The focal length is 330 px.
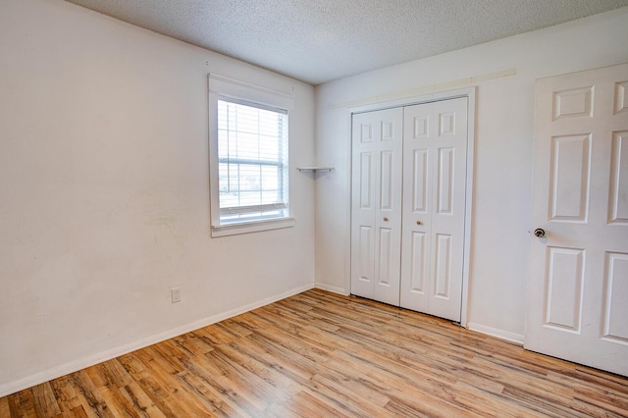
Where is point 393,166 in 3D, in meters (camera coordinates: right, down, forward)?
(0.82, -0.44, 3.39)

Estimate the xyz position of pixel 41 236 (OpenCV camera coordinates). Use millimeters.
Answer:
(-1751, 180, 2121)

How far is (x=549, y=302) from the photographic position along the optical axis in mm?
2455

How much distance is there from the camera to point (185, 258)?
2.86 meters

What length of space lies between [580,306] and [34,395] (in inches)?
143

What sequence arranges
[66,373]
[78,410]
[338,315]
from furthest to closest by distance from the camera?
[338,315], [66,373], [78,410]

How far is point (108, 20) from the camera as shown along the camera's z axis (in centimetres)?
234

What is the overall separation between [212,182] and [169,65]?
102 centimetres

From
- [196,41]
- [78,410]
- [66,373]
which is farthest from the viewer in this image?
[196,41]

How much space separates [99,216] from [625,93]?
3.65 metres

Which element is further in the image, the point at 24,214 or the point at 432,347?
the point at 432,347

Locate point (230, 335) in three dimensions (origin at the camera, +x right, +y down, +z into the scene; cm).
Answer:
(-72, 108, 283)

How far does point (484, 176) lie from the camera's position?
9.32 ft

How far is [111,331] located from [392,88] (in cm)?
325

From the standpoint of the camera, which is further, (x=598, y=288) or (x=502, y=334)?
(x=502, y=334)

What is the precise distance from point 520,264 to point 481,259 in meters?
0.30

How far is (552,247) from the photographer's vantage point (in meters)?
2.44

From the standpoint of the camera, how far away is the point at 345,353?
2510 millimetres

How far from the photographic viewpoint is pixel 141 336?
2596mm

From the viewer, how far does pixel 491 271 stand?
9.34ft

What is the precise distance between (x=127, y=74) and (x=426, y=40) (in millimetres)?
2370

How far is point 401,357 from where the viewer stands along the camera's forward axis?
245 cm
